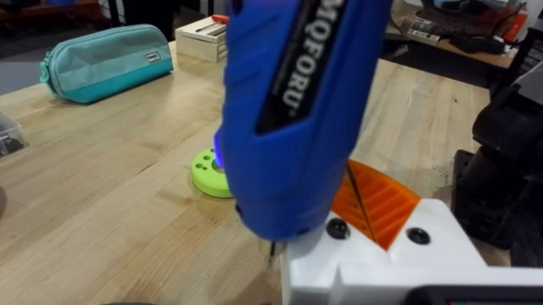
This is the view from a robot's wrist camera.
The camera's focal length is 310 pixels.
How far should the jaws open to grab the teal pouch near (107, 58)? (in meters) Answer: It's about 0.108 m across.
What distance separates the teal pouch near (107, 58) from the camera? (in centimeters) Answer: Looks like 52.9 cm.
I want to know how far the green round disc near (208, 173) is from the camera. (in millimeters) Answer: The camera is 392 mm from the green round disc near (208, 173).
